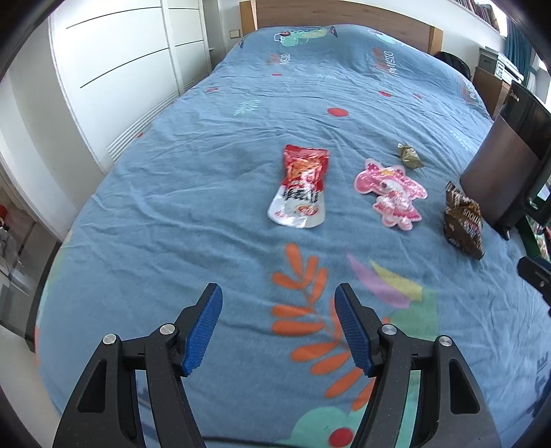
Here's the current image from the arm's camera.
Of the two, the point at [103, 176] and the point at [270, 160], the one nearest the camera is the point at [270, 160].
The point at [241, 151] lies at roughly 30.1 centimetres from the camera.
The point at [223, 261] is at a depth of 20.4 centimetres.
Relative to the camera, the point at [251, 317] sits at a depth of 17.1 centimetres.
Looking at the point at [397, 138] and the point at [137, 244], the one further back is the point at [397, 138].
